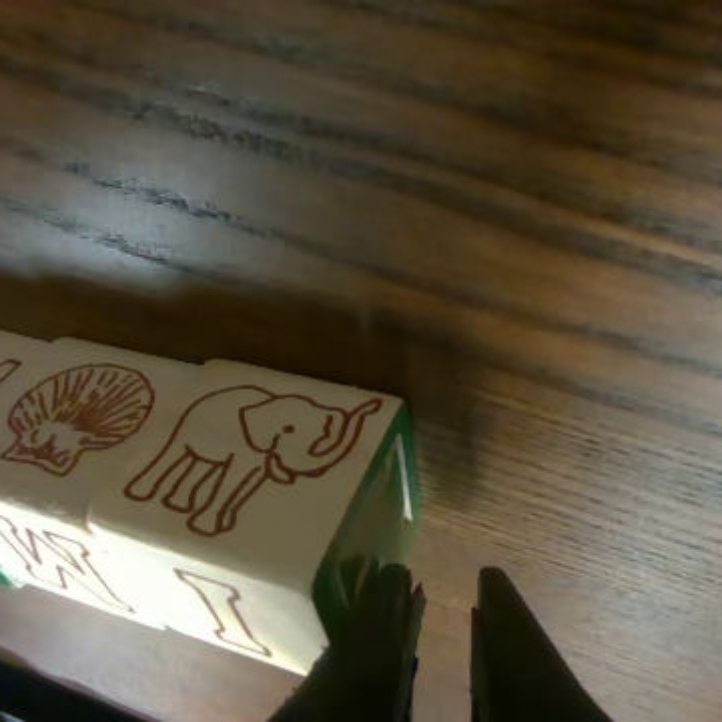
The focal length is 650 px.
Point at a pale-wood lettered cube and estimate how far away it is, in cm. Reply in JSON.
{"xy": [259, 508], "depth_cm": 7.9}
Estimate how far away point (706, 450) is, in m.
0.076
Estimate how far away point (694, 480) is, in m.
0.080
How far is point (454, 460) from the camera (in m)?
0.093
